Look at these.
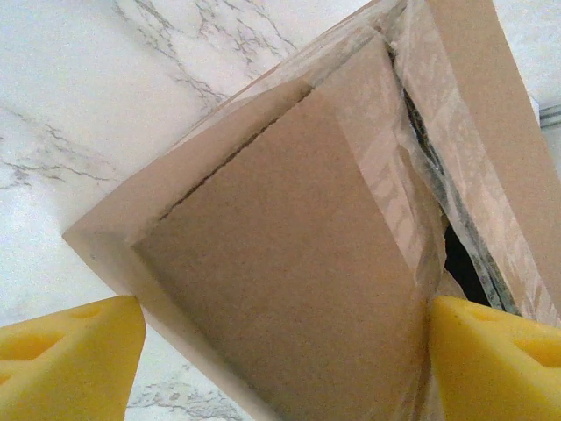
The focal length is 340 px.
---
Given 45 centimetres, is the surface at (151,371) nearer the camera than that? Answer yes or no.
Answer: Yes.
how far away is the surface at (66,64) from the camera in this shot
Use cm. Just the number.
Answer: 18.4
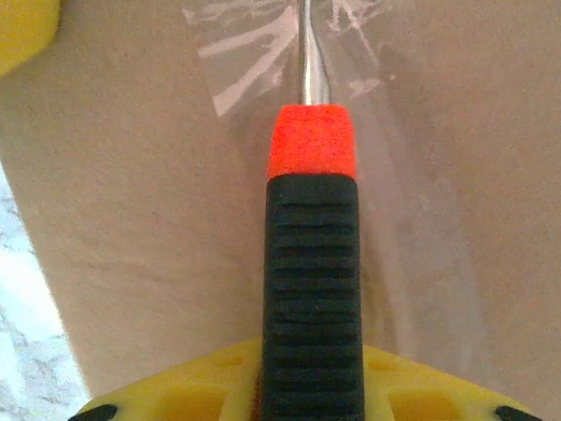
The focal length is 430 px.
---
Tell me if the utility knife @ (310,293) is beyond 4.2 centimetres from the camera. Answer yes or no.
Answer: Yes.
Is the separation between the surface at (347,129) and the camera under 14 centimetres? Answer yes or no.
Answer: Yes.
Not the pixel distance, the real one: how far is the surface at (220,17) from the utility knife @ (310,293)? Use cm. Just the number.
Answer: 6.0
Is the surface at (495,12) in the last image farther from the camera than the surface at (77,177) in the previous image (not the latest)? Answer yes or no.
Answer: No.
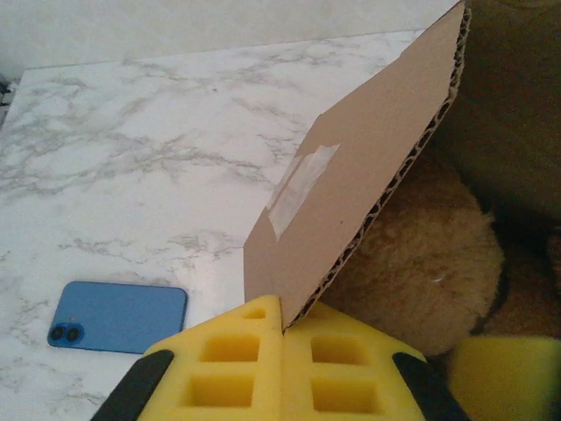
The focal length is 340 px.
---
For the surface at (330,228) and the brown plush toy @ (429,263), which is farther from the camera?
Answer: brown plush toy @ (429,263)
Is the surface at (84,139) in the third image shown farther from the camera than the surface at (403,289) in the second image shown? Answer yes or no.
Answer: Yes.
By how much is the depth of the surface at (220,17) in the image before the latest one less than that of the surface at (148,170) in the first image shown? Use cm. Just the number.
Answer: 10.6
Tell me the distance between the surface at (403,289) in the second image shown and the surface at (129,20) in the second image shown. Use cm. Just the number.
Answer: 8.3
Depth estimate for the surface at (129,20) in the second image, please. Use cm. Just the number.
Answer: 8.6
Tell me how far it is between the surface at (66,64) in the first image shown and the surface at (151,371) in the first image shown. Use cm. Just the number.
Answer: 17.6
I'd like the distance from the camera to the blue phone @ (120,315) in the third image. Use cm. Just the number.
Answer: 37.2
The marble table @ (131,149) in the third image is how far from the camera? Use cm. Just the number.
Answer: 48.3
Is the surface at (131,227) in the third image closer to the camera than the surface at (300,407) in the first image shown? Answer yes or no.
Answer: No.
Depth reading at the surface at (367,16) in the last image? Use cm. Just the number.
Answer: 52.0
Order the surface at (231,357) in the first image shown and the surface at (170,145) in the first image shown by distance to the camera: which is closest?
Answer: surface at (231,357) in the first image shown
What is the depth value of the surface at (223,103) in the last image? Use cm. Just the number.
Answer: 50.8
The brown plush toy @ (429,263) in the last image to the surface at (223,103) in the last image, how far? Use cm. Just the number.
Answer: 42.1
